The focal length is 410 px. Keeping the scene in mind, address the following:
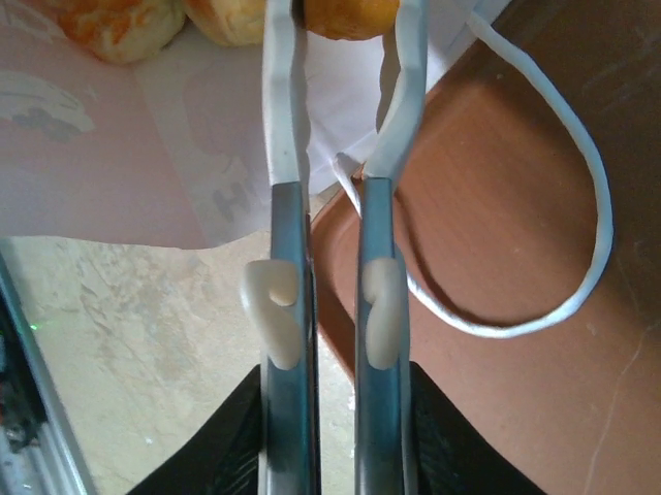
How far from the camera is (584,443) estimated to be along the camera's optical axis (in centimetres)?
13.4

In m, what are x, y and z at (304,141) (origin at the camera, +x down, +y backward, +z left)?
(-0.023, -0.092, 0.006)

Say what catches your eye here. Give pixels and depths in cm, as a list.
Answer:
- white loop handle [578, 258]: 13.2 cm

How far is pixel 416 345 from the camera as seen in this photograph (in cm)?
16.5

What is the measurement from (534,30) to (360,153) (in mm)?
75

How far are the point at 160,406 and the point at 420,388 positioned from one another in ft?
0.787

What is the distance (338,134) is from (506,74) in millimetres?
72

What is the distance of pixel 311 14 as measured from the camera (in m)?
0.107

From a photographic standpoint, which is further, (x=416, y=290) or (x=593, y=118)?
(x=416, y=290)

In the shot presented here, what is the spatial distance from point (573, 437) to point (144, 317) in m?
0.249

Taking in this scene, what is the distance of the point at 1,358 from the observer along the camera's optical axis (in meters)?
0.373

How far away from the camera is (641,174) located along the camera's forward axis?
122 millimetres

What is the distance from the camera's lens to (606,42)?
12.6cm

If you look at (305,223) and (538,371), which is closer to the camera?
(305,223)

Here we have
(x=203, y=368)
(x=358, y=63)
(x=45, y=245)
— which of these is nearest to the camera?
(x=358, y=63)

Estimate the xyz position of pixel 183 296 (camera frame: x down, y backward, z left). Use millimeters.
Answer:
(32, -248, 90)

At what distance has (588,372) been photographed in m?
0.132

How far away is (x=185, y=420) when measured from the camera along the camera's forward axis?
0.251 metres
